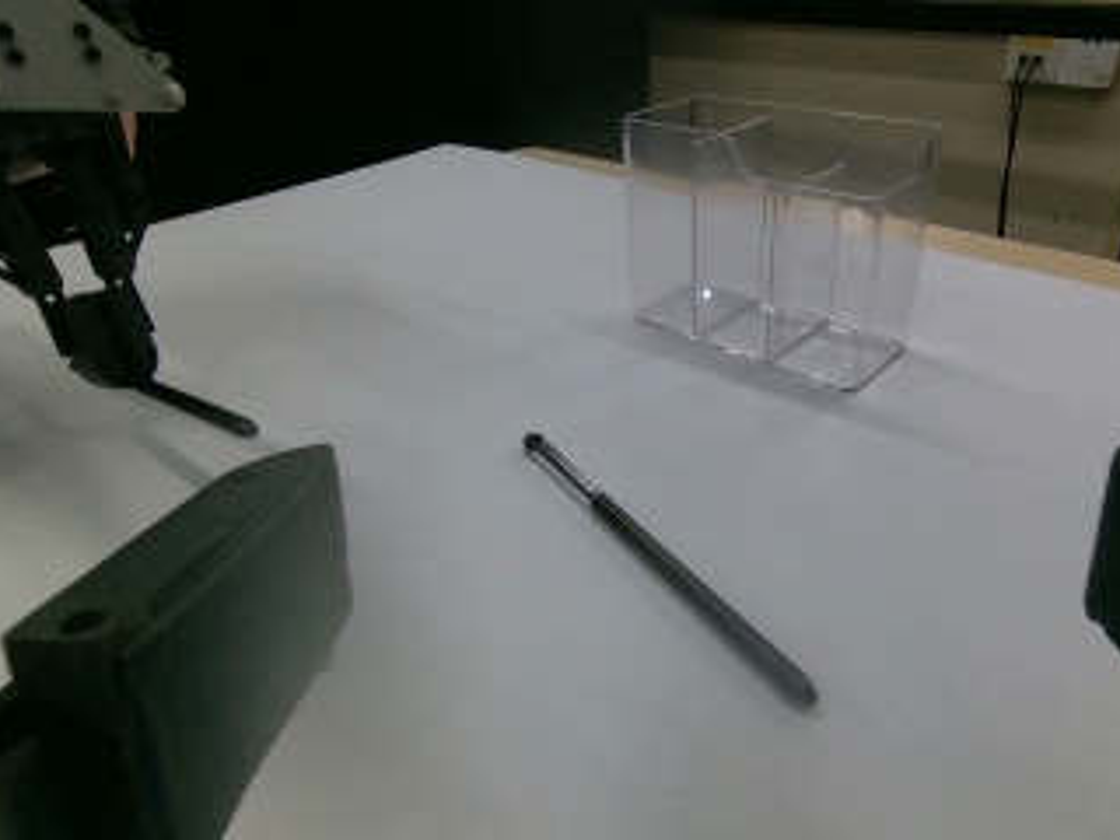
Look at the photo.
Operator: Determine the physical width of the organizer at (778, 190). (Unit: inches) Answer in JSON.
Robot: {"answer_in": 5.1}
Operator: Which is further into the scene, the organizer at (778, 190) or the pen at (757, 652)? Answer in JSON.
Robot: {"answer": "organizer"}
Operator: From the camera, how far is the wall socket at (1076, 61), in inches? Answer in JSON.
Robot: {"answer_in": 49.3}
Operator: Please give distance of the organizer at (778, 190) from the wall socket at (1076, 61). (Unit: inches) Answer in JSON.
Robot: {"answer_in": 49.7}
